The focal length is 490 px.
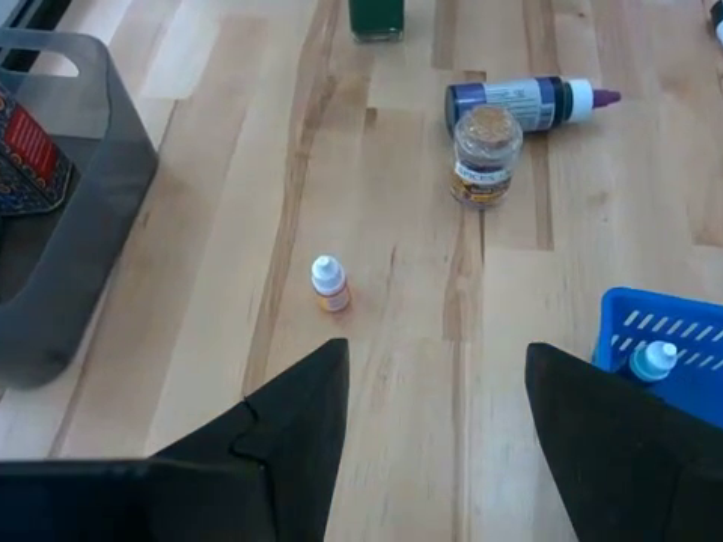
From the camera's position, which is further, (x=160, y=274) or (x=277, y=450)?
(x=160, y=274)

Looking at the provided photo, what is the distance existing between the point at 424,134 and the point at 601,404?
0.975ft

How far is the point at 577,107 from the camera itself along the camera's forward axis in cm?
31.8

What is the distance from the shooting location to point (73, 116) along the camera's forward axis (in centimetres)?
34.7

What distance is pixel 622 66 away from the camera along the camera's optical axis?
36.3 centimetres

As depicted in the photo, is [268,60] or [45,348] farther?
[268,60]

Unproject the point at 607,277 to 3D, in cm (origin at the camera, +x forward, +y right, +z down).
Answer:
(28.6, 14.9, 0.4)

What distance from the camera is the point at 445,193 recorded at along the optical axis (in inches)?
12.66

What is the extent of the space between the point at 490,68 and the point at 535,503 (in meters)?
0.305

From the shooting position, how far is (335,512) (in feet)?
0.791

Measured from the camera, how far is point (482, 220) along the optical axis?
31.0 cm

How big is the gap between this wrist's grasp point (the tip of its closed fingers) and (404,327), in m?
0.174

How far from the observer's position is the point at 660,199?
0.307 metres

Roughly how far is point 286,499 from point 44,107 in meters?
0.374

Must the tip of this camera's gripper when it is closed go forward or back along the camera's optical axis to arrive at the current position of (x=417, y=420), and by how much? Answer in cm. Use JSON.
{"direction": "forward", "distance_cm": 14.9}

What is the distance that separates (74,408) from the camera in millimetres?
275

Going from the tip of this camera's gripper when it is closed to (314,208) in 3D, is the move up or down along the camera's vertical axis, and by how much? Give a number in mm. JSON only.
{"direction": "up", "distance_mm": 61}

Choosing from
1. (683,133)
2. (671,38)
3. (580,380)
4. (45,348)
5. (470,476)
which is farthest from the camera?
(671,38)

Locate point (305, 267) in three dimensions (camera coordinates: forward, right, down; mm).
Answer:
(304, -34, -2)

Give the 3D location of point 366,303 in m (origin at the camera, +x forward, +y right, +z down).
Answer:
(0.291, 0.004, 0.019)

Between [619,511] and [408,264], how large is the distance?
0.236 metres

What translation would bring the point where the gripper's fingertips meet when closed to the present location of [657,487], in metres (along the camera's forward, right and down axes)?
(-0.049, 0.020, 0.008)

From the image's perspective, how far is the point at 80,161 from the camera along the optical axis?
0.352 m

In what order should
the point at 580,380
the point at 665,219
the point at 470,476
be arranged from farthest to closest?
1. the point at 665,219
2. the point at 470,476
3. the point at 580,380

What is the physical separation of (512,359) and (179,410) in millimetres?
185

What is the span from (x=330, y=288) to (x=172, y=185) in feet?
0.497

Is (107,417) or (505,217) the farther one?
(505,217)
